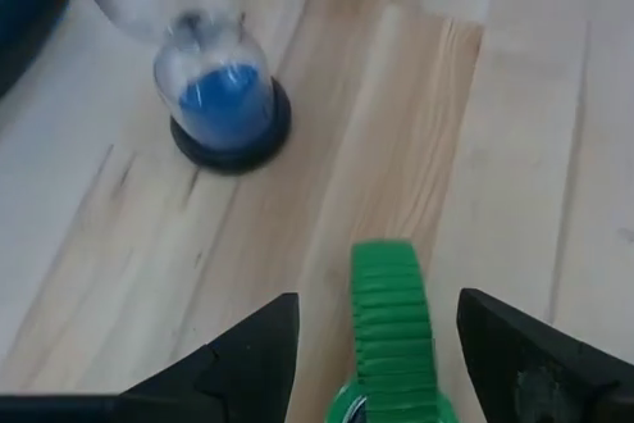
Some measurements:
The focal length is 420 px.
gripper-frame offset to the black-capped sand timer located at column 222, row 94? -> 0.051 metres left / 0.052 metres up / 0.046 metres forward
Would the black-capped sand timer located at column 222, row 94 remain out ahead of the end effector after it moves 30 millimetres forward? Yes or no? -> yes
